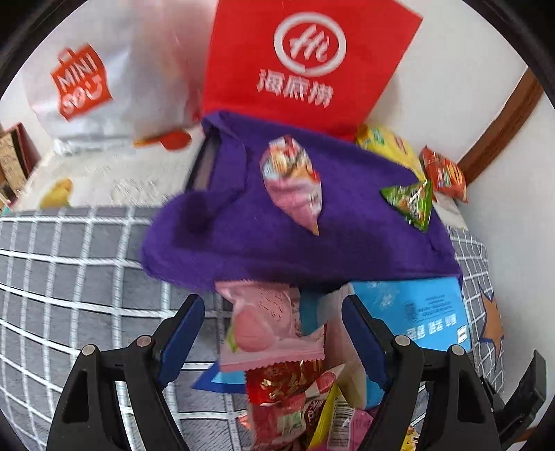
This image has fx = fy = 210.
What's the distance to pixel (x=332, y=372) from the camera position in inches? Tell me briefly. Looks like 3.9 in.
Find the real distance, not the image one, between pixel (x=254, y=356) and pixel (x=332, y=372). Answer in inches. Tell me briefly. Best guess: 1.9 in.
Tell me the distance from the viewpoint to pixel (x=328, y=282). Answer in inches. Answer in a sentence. I'd estimate 6.0 in.
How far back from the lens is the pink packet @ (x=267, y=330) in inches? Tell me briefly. About 4.0 in.
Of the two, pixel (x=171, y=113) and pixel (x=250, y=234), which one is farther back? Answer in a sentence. Pixel (x=171, y=113) is the more distant one.
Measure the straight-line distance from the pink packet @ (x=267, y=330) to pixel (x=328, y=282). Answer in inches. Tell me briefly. Just about 2.7 in.
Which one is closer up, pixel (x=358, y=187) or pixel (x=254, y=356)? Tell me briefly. Going with pixel (x=254, y=356).
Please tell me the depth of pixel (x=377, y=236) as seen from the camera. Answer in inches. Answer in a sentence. It's roughly 9.1 in from the lens.
